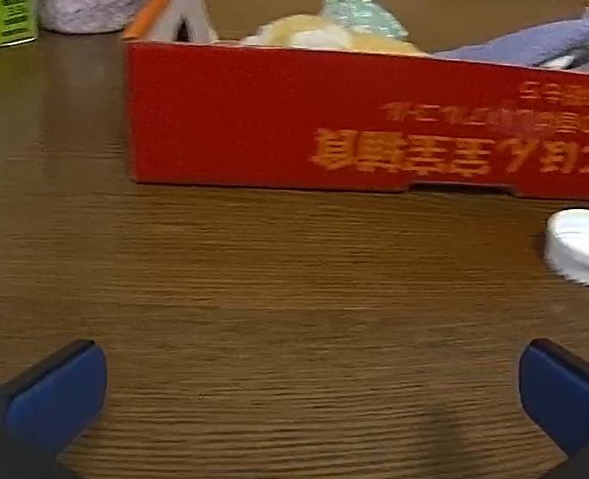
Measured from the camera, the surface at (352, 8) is 42.1 centimetres away.
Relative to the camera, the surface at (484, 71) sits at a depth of 27.5 centimetres.
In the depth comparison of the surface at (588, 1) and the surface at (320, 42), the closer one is the surface at (320, 42).
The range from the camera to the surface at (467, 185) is 31.0 centimetres.
